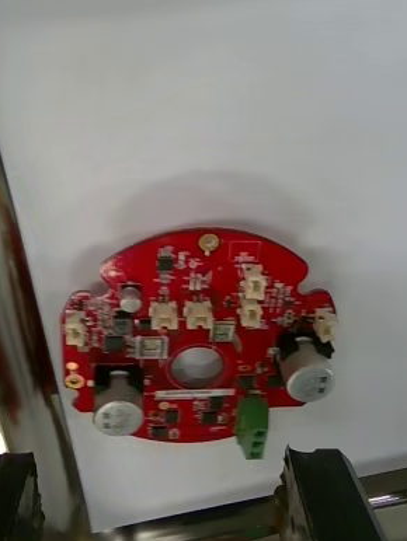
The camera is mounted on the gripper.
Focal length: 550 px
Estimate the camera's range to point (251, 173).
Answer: about 0.178 metres
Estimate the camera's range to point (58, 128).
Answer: about 0.162 metres
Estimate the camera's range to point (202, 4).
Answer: about 0.154 metres
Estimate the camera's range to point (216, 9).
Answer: about 0.155 metres
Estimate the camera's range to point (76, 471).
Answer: about 0.212 metres
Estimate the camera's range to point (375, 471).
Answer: about 0.236 metres
